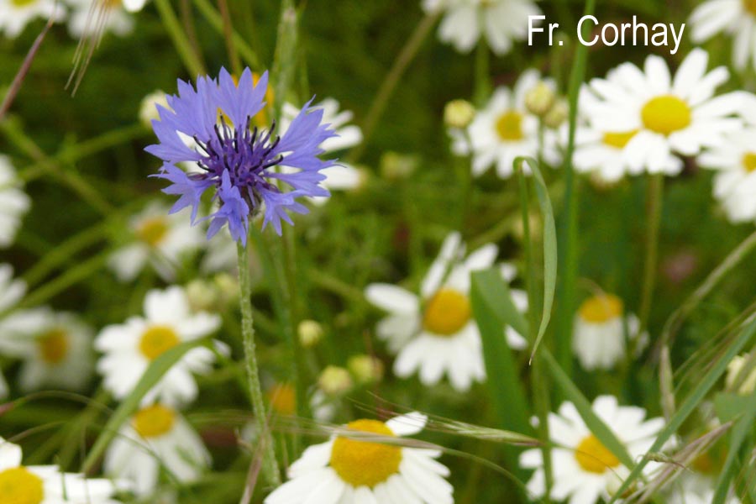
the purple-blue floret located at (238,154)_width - 0.035 metres
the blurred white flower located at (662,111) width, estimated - 0.042 metres
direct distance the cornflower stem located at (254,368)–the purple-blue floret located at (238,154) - 0.045 metres
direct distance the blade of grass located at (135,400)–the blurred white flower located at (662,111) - 0.168 metres
